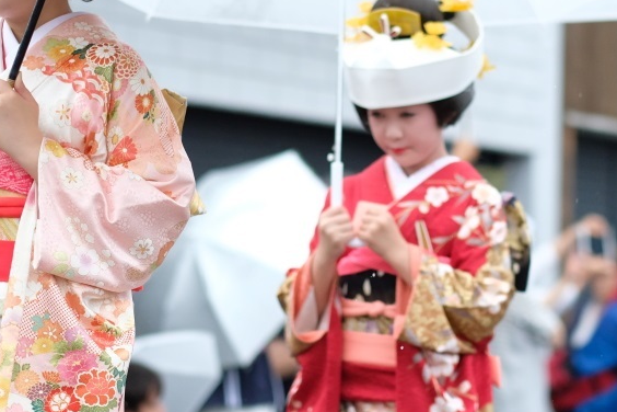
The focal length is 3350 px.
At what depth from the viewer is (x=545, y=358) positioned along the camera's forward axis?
1743 centimetres

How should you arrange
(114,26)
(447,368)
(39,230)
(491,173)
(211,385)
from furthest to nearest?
1. (491,173)
2. (114,26)
3. (211,385)
4. (447,368)
5. (39,230)

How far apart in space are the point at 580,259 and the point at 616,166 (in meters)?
6.82

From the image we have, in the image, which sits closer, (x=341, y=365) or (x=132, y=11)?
(x=341, y=365)

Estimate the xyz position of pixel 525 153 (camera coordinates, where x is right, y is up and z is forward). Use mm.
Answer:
(1478, 354, 22794)

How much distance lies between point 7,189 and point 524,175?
1640cm

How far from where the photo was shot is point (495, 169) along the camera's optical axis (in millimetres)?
22769

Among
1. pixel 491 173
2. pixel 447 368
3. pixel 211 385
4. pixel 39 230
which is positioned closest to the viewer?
pixel 39 230

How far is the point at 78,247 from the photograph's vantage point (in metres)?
6.53

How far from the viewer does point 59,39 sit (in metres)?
6.88

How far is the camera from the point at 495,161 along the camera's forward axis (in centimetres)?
2288

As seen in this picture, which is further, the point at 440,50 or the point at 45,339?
the point at 440,50

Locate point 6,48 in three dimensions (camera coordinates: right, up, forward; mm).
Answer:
(-622, 323, 6916)

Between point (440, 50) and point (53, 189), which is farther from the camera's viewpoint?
point (440, 50)

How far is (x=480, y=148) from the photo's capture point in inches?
863

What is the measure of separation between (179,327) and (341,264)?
4503 millimetres

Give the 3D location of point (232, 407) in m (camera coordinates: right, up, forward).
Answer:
(-0.30, -0.79, 13.24)

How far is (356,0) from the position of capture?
1095 centimetres

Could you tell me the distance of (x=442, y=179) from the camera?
9.05m

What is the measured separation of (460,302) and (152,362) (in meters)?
3.82

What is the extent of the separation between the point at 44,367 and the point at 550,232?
659 inches

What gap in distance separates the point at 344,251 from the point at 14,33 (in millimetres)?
1942

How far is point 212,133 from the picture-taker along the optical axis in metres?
19.0
